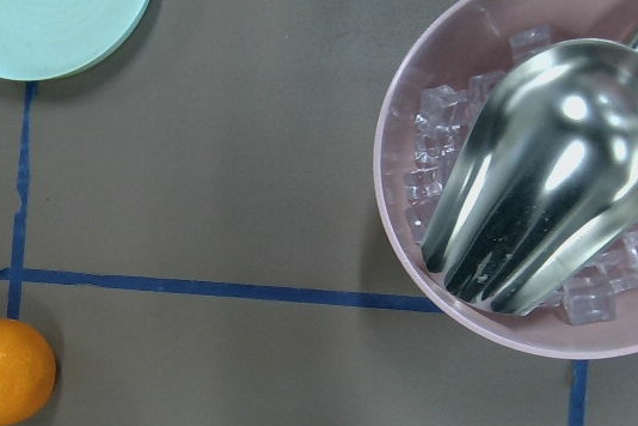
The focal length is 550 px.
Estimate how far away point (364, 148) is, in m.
0.386
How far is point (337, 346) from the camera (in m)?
0.386
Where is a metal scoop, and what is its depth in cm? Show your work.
Position in the image: (566, 158)
Edges: (505, 76), (629, 225)
Span in the image = sqrt((629 - 505)^2 + (225 - 76)^2) = 194 px
Physical span: about 10.0 cm
Depth = focal length * physical span / span in the image = 550 * 10.0 / 194 = 28.4 cm
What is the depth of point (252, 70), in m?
0.396
